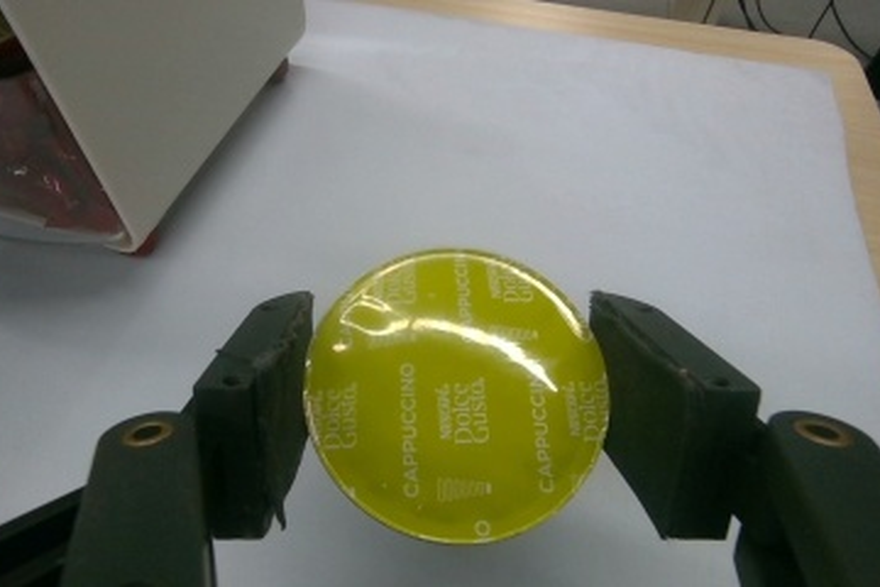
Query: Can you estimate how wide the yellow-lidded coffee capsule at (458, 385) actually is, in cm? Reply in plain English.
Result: The yellow-lidded coffee capsule at (458, 385) has a width of 5.0 centimeters.
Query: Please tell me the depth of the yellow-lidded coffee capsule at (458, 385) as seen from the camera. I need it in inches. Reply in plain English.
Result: Looking through the camera, the yellow-lidded coffee capsule at (458, 385) is about 3.4 inches away.
